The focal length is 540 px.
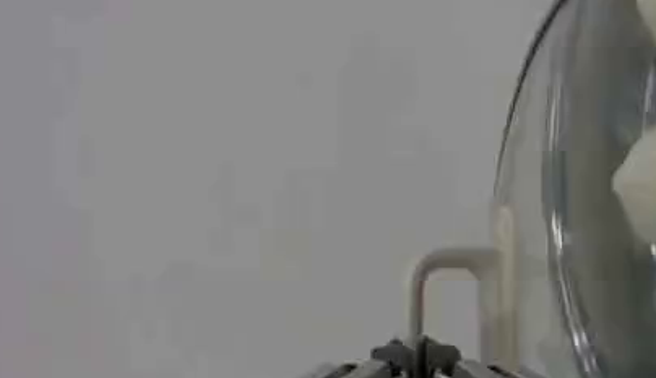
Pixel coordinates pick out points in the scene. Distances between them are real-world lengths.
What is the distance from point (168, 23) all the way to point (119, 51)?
61mm

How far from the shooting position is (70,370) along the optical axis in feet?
1.676

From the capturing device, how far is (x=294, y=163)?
553 mm

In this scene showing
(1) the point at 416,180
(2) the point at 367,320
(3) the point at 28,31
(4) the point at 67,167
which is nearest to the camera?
(2) the point at 367,320

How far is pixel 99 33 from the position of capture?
632mm

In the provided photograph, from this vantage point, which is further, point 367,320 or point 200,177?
point 200,177

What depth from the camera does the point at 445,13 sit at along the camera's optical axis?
59.9 centimetres

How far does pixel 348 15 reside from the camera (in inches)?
23.95

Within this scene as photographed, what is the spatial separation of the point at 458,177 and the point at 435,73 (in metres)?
0.121

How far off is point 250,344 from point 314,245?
10.9cm

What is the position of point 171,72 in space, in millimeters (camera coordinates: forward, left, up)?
(609, 167, 126)

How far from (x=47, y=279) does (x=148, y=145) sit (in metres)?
0.162

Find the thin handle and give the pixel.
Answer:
[418, 294]

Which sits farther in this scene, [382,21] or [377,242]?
[382,21]

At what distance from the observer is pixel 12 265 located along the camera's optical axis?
0.553 metres

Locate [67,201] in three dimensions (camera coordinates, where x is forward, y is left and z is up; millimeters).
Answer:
(567, 259, -14)

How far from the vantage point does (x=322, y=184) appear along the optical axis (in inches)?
21.34

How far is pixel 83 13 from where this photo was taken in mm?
642
